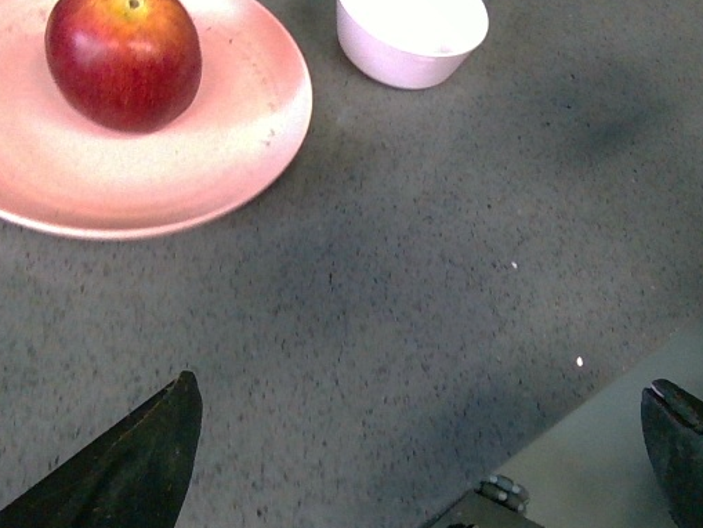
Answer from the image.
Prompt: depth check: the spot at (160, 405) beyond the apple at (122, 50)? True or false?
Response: False.

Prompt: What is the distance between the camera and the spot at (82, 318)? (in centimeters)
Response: 27.1cm.

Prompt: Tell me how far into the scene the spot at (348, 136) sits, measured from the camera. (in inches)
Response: 14.8in.

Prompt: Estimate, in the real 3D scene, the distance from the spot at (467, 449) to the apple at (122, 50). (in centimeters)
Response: 26.7cm.

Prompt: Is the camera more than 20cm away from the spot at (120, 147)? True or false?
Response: True.

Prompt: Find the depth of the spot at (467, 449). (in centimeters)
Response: 28.3cm.

